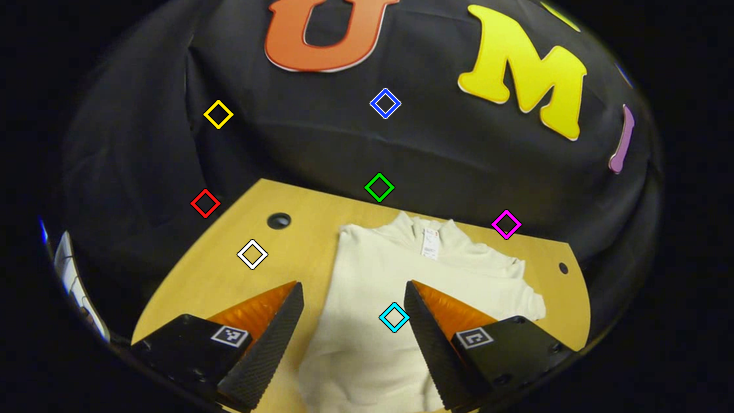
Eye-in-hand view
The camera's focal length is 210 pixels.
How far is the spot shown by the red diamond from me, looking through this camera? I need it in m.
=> 0.621m
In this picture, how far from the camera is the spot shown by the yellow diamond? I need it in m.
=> 0.447m
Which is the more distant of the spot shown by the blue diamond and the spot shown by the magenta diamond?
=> the spot shown by the magenta diamond
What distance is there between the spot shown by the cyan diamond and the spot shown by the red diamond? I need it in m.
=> 0.763m
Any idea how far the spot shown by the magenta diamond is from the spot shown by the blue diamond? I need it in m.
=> 0.493m
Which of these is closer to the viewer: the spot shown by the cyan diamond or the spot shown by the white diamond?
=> the spot shown by the cyan diamond
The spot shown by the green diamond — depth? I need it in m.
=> 0.510m
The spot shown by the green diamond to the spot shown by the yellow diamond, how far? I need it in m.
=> 0.540m
